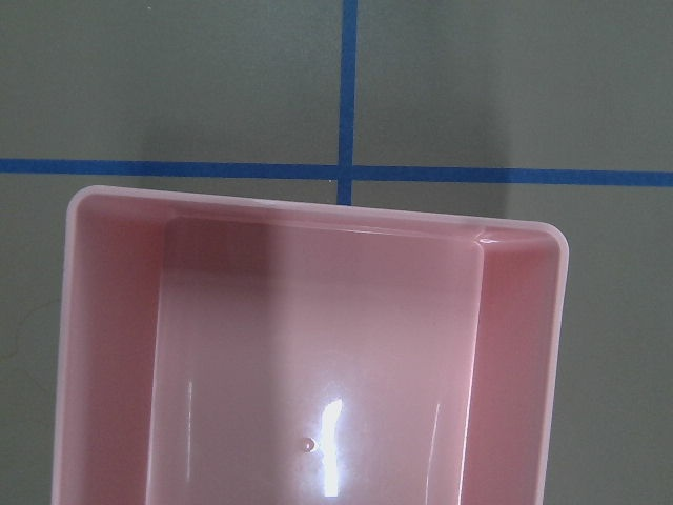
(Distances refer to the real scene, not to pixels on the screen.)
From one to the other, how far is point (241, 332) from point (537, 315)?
0.630 feet

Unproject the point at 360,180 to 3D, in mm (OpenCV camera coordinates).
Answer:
(15, -49, 335)

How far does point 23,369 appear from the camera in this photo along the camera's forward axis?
0.345 m

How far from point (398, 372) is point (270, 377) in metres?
0.088

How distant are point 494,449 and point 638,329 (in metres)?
0.138

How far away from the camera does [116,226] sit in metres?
0.274

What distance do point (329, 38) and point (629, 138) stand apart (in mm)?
216

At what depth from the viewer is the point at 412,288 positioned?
334mm

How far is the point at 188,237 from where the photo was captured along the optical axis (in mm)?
334

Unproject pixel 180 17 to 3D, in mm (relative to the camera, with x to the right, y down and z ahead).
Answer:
(-107, -159, 332)

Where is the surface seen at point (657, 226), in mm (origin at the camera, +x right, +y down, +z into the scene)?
(221, -17, 334)

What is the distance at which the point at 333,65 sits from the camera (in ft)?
1.088

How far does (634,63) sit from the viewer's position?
1.080 feet

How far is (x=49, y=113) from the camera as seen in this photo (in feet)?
1.102

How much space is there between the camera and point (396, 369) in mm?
337

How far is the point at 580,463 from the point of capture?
0.343 m

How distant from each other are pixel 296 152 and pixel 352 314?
0.118 meters

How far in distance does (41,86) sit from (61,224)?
9.6 centimetres
